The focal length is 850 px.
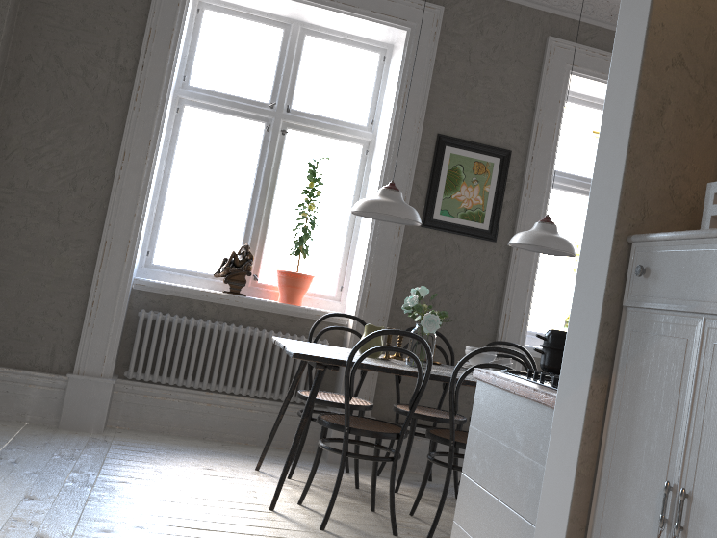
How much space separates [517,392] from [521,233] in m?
2.11

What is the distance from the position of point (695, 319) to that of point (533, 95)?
4.09m

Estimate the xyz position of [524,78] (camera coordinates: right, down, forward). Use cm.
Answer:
(111, -127, 559)

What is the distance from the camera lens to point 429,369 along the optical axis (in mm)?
3894

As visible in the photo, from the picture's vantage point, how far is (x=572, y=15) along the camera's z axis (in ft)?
18.5

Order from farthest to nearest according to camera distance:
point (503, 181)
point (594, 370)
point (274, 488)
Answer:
point (503, 181) > point (274, 488) > point (594, 370)

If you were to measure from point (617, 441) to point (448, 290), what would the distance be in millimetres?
3537

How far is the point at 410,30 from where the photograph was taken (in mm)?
5410

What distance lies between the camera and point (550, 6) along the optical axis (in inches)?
221

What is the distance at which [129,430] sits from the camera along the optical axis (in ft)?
17.3

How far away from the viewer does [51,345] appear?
5.03 m

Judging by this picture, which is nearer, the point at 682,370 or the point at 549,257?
the point at 682,370

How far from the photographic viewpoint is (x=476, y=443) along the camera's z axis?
2.85m

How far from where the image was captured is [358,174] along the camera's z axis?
577cm

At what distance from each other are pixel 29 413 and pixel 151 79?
2.04 meters

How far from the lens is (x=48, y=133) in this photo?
197 inches

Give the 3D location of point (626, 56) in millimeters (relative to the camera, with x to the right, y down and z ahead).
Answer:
(696, -553, 2158)

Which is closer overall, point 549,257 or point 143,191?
point 143,191

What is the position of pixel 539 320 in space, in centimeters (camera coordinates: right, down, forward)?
(211, 59, 983)

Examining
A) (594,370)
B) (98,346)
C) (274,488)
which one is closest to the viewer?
(594,370)

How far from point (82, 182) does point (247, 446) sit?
1873 millimetres

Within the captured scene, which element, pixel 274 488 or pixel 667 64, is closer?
pixel 667 64

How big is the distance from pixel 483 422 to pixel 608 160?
3.48 ft
